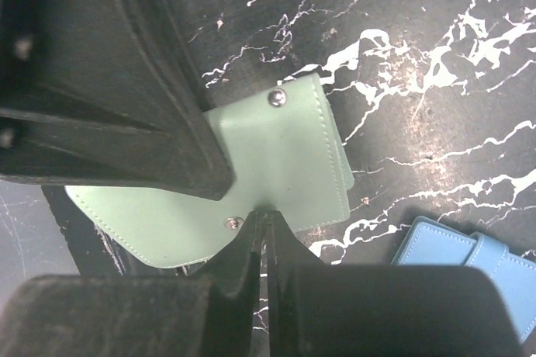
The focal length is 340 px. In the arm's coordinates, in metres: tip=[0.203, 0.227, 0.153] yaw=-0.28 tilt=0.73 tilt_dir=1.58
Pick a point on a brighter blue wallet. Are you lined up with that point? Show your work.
Brighter blue wallet: pixel (528, 282)
Where the gripper would land, going straight down: (307, 167)
Gap right in the picture: about 0.163 m
Gap up in the picture: about -0.074 m
Picture right, in the arm's axes = (cos(yaw), sin(yaw)) = (cos(-0.28), sin(-0.28)) = (0.961, -0.276)
Picture up, in the arm's axes = (-sin(yaw), cos(yaw)) = (0.276, 0.961)
Move = gap right * picture right + gap up * picture up = 0.163 * (0.961, -0.276) + (-0.074) * (0.276, 0.961) = (0.136, -0.116) m
Goal = tip + move = (0.203, 0.227) + (0.136, -0.116) = (0.339, 0.111) m
Distance to move = sqrt(0.136^2 + (-0.116)^2) = 0.179 m
Lined up (within 0.02 m)? 0.179 >= 0.02, so no
